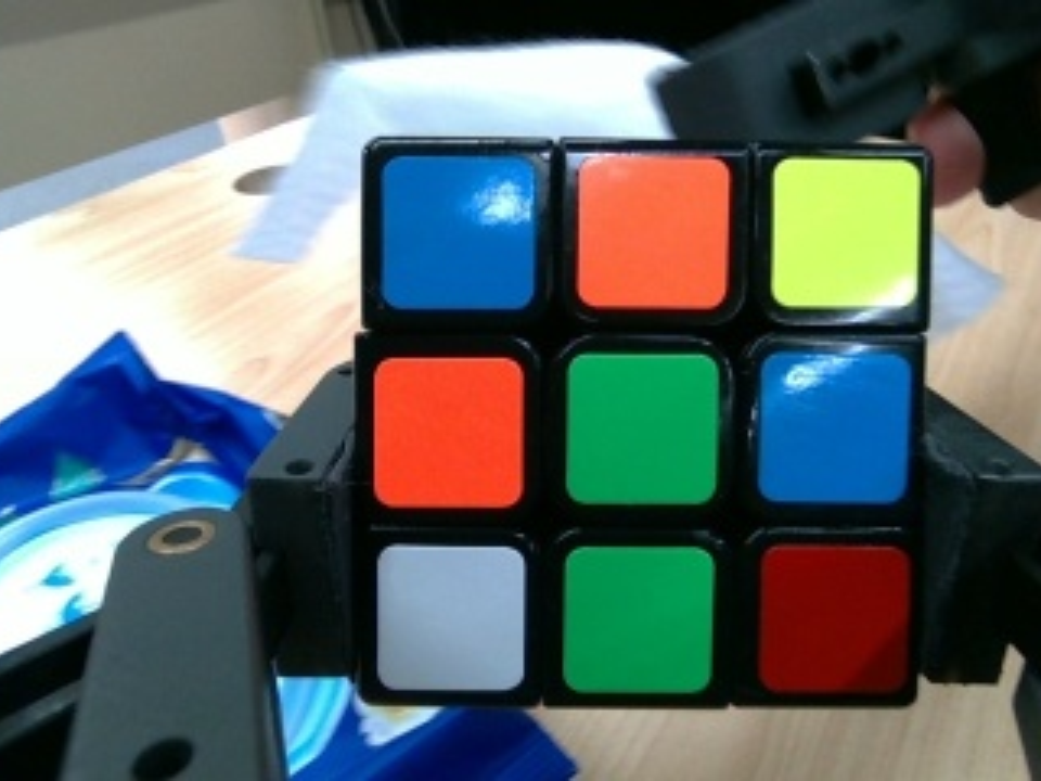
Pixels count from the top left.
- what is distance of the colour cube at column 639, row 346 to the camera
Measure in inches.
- Maybe 2.9 inches.
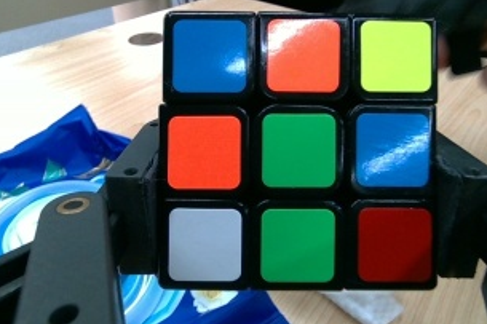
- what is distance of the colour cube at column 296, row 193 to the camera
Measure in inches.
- Maybe 3.0 inches.
